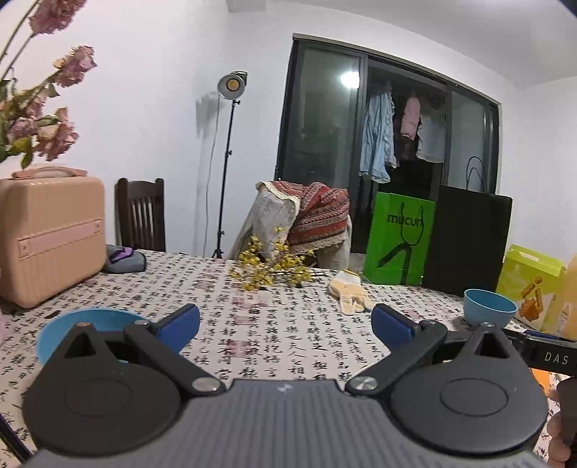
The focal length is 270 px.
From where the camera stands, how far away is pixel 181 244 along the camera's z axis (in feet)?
5.867

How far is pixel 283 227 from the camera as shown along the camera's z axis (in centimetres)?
117.1

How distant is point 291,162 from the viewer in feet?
7.262

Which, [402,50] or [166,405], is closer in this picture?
[166,405]

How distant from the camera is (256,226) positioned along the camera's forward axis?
4.244 ft

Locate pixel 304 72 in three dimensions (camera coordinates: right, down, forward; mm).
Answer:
(163, -1470, 2052)

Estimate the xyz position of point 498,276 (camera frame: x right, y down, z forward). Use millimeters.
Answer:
(659, 115, 639)

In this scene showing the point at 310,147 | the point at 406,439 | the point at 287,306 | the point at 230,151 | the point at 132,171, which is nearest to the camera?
the point at 406,439

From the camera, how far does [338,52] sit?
6.562 feet

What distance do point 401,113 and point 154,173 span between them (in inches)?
106.57

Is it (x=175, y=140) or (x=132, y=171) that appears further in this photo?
(x=175, y=140)

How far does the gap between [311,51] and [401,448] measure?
2634 mm

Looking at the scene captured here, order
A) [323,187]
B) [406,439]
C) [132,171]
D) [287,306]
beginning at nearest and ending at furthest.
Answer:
[406,439] → [287,306] → [132,171] → [323,187]

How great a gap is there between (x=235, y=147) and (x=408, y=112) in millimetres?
2000

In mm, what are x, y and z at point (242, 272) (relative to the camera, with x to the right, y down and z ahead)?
(-124, 93, 748)

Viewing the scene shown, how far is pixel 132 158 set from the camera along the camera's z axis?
3.186ft

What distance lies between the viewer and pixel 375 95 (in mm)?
2665

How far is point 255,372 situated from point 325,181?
2.099 m

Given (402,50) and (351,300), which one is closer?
(351,300)

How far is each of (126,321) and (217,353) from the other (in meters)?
0.150

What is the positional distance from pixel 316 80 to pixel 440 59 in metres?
1.386

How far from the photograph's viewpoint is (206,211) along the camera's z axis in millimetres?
1982

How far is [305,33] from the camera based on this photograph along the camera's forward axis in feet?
6.171
